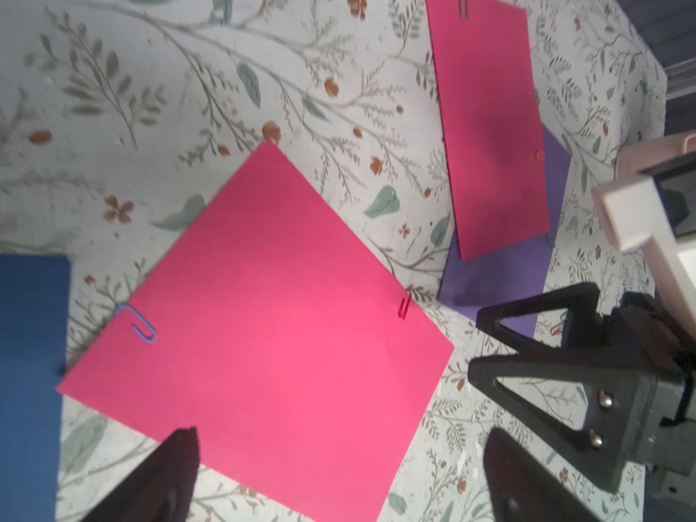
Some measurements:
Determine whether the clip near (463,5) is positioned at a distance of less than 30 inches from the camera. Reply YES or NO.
YES

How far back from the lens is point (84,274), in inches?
5.7

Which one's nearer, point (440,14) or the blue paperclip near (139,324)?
blue paperclip near (139,324)

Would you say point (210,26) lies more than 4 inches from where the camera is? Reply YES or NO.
YES

